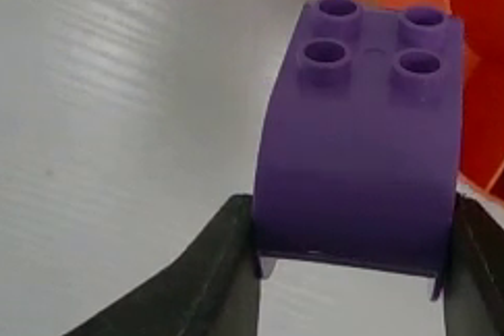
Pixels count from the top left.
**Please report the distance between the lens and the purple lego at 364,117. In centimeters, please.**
13.2 centimeters.

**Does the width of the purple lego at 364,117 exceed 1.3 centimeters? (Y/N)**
Y.

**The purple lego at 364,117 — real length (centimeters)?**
4.6 centimeters.

